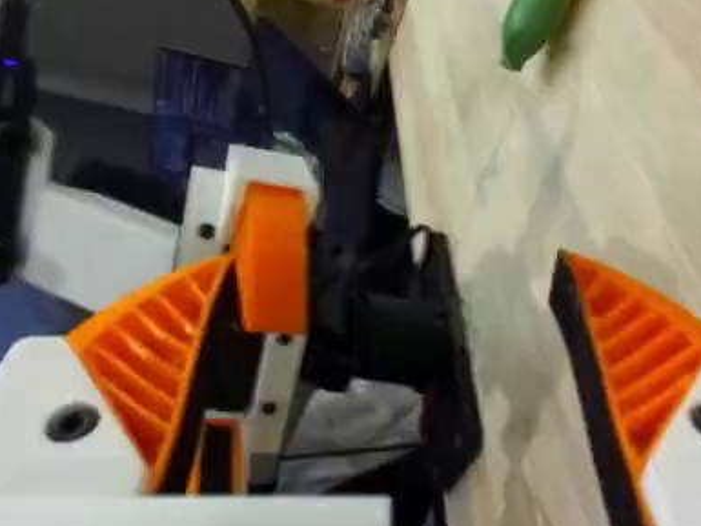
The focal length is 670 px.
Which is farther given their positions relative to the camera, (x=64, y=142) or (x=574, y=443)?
(x=64, y=142)

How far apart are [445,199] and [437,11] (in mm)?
252

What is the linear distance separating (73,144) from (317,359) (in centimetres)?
244.1

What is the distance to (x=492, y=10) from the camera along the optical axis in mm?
525

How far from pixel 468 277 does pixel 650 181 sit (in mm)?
195

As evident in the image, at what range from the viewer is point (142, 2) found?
2.578 meters

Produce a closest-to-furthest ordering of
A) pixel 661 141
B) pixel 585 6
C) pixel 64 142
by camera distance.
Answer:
pixel 661 141
pixel 585 6
pixel 64 142

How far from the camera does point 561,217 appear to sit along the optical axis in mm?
358

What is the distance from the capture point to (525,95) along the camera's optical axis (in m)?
0.431

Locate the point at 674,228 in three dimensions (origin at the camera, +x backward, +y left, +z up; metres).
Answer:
(-0.266, -0.133, 0.014)

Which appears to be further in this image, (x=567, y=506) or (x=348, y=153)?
(x=348, y=153)

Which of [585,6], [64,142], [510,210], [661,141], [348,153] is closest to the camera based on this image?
[661,141]

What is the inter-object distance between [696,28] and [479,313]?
0.223m

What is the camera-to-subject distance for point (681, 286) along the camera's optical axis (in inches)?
10.11

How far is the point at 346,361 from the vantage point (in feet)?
1.484

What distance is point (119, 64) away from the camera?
2678 millimetres

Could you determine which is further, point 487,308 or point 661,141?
point 487,308

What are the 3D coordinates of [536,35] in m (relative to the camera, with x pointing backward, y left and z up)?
(-0.388, -0.111, 0.136)

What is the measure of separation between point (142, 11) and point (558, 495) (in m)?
2.678

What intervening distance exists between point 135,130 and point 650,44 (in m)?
2.641

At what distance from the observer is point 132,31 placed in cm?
262.5

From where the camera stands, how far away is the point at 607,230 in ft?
1.026

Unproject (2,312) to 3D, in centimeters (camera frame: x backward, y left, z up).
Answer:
(-220.7, 111.7, -15.7)
